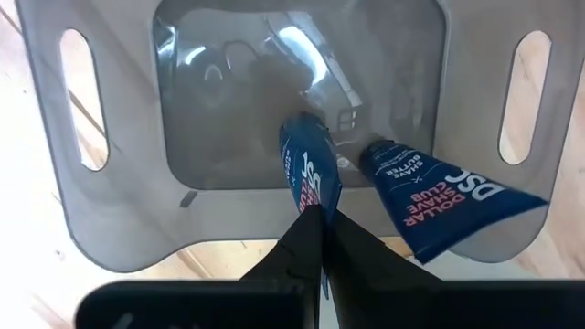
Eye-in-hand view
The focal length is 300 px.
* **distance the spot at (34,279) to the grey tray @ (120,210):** 86 mm
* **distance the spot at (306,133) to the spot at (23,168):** 190 mm
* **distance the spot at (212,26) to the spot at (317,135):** 97 mm
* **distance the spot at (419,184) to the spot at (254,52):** 119 mm
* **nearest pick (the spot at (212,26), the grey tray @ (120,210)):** the spot at (212,26)
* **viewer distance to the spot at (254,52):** 177 mm
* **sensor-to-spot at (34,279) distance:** 211 mm
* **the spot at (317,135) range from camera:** 136 mm
